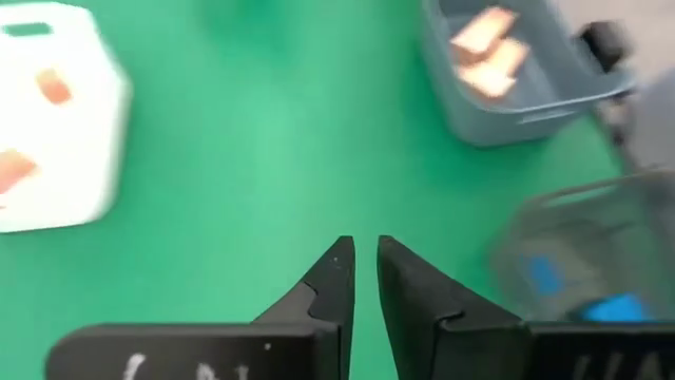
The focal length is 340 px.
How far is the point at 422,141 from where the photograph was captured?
0.336 m

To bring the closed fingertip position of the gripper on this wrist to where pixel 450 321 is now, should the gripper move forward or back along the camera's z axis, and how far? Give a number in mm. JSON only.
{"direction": "back", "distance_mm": 51}

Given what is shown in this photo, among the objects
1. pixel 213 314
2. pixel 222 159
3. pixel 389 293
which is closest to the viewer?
pixel 389 293

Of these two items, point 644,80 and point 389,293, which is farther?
point 644,80

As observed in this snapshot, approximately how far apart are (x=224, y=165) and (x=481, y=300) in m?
0.298

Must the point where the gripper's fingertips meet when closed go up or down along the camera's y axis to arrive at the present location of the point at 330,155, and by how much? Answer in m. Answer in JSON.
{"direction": "up", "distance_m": 0.055}

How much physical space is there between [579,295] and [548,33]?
25.2 cm

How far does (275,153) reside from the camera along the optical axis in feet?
1.084

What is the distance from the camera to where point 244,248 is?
29.3cm

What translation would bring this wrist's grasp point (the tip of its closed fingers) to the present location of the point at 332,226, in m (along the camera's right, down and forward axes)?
(-0.017, 0.010, 0.192)

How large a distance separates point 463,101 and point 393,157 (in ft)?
0.262

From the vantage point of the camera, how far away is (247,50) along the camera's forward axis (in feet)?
1.250

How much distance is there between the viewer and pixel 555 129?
0.321m

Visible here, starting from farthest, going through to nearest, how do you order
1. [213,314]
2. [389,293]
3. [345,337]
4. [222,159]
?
1. [222,159]
2. [213,314]
3. [389,293]
4. [345,337]

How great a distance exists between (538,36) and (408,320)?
38.4 cm

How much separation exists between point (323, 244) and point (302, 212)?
0.035m

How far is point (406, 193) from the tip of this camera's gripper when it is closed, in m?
0.212

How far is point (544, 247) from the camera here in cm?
29.7

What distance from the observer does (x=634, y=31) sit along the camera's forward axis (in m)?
0.404

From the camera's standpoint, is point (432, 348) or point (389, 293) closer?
point (432, 348)

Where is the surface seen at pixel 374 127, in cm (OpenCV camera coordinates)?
(3.5, -6.6, 34.3)

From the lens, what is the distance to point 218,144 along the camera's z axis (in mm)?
334

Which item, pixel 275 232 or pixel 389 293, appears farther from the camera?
pixel 275 232

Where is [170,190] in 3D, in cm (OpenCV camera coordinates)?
(-15.7, -0.3, 31.3)

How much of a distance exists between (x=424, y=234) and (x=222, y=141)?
212mm

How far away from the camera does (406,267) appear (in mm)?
82

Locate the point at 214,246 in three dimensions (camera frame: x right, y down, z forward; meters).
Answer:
(-0.108, 0.046, 0.294)
